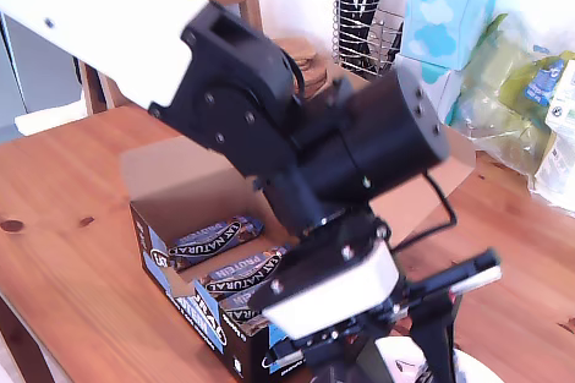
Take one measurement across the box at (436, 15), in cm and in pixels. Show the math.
Physical size ≈ 11.9 cm
Edges: (406, 12), (488, 22)
Size in the image = √((488 - 406)² + (22 - 12)²) = 83 px
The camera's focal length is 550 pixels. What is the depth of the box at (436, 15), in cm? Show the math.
Distance from the camera = focal length × physical size / size in the image = 550 × 11.9 / 83 = 78.9 cm
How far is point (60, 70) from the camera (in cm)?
193.5
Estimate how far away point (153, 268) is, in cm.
54.5
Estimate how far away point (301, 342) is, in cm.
35.3
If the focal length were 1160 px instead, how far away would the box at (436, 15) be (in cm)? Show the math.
Distance from the camera = focal length × physical size / size in the image = 1160 × 11.9 / 83 = 166.3 cm
